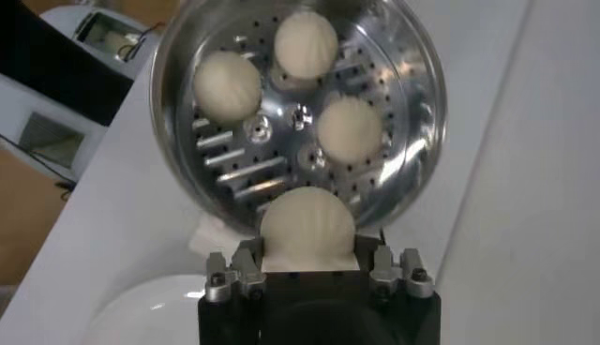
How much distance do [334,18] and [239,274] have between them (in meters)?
0.338

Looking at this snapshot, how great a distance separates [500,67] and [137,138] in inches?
26.43

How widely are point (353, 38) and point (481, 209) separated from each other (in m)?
0.388

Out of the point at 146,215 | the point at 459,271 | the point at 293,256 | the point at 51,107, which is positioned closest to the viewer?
the point at 293,256

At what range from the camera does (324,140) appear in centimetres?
34.4

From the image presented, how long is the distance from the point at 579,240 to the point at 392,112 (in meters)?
0.503

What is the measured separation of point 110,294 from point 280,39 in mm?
438

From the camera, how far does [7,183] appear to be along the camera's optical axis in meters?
1.143

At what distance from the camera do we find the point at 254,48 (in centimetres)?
37.6

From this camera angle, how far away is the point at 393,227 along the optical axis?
0.533m

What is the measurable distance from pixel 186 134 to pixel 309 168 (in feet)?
0.481

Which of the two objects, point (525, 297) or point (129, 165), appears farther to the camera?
point (525, 297)

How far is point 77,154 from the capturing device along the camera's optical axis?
0.955 meters

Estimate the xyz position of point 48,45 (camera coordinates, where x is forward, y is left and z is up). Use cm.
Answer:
(74.4, 61.7, 32.2)

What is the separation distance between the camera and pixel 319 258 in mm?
225

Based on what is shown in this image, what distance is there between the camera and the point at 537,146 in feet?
1.912

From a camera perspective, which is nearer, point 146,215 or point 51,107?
point 146,215

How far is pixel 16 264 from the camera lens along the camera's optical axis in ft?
3.674

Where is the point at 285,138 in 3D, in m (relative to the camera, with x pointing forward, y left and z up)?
(0.367, 0.020, 0.047)

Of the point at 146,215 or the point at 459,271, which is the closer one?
the point at 146,215

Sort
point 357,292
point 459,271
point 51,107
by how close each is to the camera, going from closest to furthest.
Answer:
point 357,292 < point 459,271 < point 51,107

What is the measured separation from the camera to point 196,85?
0.320m

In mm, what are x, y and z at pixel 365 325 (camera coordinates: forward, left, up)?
(122, -25, -59)
